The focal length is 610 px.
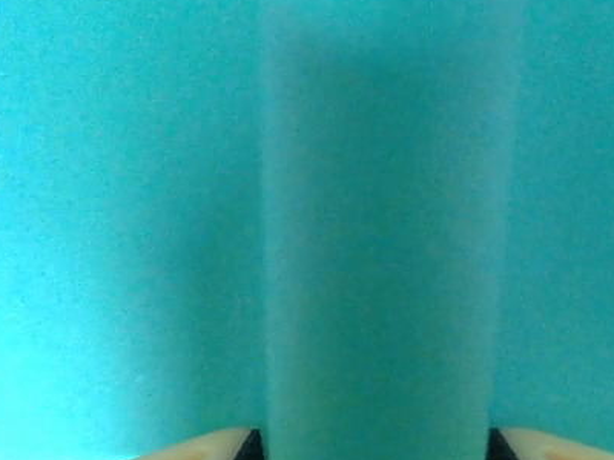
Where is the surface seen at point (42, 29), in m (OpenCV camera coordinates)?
(-0.035, -0.026, 0.083)

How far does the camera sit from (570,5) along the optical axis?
7.5 centimetres

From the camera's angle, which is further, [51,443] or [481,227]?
[51,443]

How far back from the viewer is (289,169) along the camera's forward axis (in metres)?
0.08

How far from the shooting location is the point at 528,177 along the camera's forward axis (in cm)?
8.1

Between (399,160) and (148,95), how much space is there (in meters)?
0.04

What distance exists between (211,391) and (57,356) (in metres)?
0.02

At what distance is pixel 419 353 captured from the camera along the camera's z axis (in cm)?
7.6

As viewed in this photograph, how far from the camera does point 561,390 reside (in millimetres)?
89

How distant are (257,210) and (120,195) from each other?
0.063ft

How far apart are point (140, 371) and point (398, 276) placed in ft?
0.15

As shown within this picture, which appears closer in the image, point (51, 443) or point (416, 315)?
point (416, 315)

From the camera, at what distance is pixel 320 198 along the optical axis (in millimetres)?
74

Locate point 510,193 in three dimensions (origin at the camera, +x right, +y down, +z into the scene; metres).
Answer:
(0.028, -0.005, 0.081)

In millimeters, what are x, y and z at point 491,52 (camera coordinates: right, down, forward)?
(23, -22, 72)

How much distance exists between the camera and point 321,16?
0.07 metres

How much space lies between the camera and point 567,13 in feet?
0.25

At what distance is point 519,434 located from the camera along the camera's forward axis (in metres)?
0.08
